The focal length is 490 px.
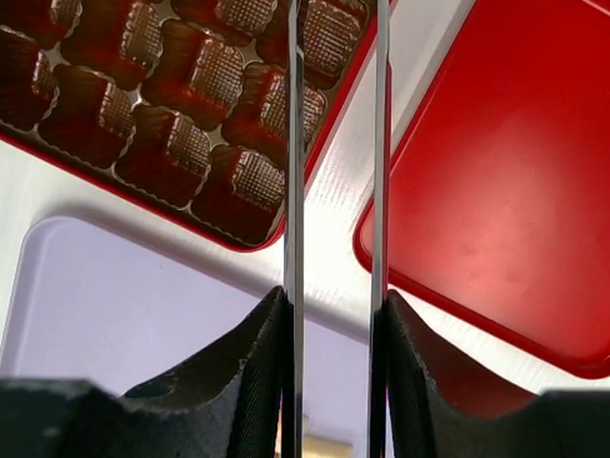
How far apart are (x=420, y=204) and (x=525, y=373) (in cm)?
13.5

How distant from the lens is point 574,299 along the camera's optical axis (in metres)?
0.284

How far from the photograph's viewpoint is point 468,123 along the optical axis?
0.870ft

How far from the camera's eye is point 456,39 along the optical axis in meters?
0.254

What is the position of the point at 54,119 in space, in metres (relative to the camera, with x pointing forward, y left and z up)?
(0.264, 0.129, 0.057)

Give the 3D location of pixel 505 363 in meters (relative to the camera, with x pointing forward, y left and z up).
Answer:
(0.306, -0.130, -0.087)

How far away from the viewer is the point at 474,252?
286mm

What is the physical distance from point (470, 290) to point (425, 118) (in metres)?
0.108

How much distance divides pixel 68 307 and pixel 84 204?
7.6cm

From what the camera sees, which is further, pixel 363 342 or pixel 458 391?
pixel 363 342

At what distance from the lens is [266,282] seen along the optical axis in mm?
317

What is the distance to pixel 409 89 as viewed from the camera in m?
0.266

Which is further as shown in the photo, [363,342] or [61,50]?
[363,342]

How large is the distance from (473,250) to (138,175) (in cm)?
19.4

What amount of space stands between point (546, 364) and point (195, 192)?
24.3 cm

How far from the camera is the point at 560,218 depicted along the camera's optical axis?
27.2 cm

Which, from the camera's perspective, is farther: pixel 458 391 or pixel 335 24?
pixel 335 24

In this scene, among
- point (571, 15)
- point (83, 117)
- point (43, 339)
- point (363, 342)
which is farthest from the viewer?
point (43, 339)

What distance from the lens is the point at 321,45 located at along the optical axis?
0.264 meters

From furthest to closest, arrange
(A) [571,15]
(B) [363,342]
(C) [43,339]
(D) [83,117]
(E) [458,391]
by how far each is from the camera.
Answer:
(C) [43,339] → (B) [363,342] → (D) [83,117] → (A) [571,15] → (E) [458,391]

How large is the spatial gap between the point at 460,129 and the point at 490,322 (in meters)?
0.121

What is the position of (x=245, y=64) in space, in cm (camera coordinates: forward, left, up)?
(27.2, 3.2, 9.0)

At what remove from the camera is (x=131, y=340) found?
34.6 centimetres
